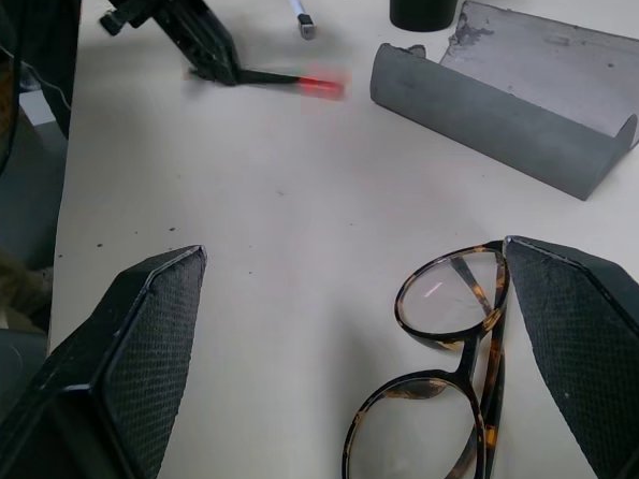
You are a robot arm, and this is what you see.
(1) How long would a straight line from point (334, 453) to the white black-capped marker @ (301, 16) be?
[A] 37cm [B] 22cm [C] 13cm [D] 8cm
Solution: A
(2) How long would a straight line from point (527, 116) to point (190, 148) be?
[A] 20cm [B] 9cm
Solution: A
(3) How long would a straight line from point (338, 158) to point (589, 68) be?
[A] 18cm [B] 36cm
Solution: A
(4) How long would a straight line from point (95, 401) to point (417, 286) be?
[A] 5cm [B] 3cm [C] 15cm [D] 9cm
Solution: C
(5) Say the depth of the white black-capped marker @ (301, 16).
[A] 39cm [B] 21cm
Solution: A
